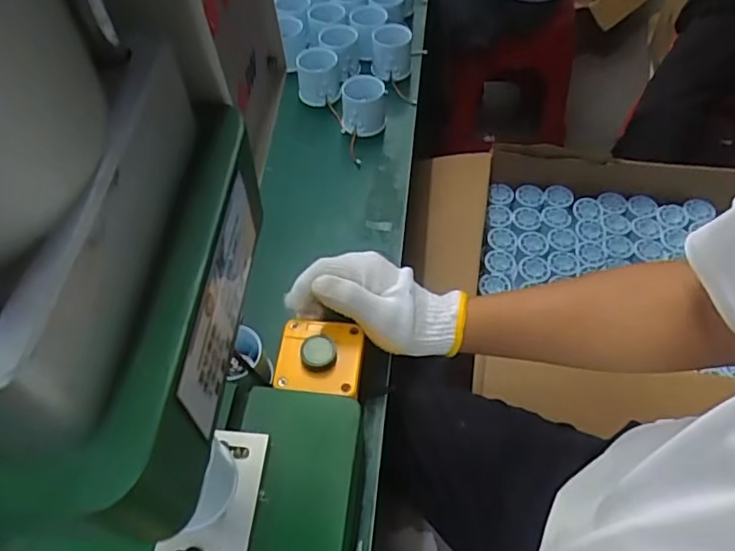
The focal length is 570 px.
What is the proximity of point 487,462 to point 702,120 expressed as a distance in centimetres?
92.1

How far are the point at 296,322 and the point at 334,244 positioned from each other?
168 mm

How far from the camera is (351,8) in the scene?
800mm

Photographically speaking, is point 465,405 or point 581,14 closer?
point 465,405

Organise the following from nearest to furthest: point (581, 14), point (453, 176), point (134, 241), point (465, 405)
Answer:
point (134, 241) < point (465, 405) < point (453, 176) < point (581, 14)

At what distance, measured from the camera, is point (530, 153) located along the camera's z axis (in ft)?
3.62

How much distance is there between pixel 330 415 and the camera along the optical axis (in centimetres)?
42.6

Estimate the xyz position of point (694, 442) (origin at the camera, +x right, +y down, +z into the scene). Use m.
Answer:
(0.194, 0.099, 0.338)

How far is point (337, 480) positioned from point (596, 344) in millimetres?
248

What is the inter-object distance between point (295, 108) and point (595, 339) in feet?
1.58

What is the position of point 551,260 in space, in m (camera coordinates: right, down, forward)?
(0.343, -0.027, 1.062)

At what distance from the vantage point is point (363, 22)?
2.528ft

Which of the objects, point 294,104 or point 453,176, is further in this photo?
point 453,176

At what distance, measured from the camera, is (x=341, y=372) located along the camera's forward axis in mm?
454

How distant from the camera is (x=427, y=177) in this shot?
1.18 meters

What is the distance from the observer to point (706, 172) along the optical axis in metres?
1.06

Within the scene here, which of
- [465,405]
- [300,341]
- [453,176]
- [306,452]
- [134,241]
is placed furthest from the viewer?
[453,176]

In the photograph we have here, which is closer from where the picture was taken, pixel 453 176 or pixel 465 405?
pixel 465 405

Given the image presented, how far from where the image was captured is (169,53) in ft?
0.54

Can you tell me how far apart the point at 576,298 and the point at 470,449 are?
277 millimetres

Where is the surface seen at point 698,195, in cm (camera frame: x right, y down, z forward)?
(65.3, -15.8, 112.3)

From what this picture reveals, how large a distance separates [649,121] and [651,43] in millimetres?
1522

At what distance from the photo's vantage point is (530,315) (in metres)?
0.49
